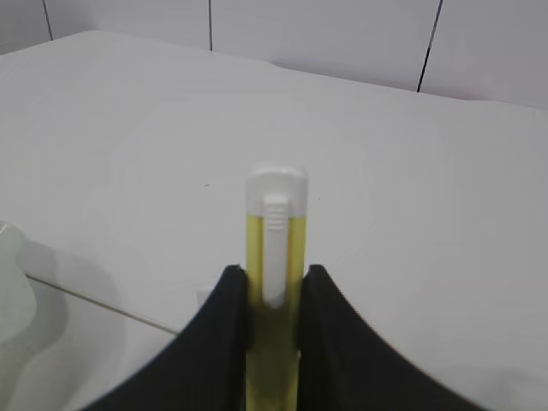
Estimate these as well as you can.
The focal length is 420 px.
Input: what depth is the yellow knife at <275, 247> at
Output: 10.8 centimeters
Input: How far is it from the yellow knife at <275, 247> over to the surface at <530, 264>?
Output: 34.1 centimeters
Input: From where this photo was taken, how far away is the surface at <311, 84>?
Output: 71.3 centimeters
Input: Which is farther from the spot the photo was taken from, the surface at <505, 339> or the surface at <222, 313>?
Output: The surface at <505, 339>
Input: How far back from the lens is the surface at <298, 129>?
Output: 56.3 centimeters
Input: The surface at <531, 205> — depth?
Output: 44.0 centimeters
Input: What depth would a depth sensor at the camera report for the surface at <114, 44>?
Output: 84.5 centimeters
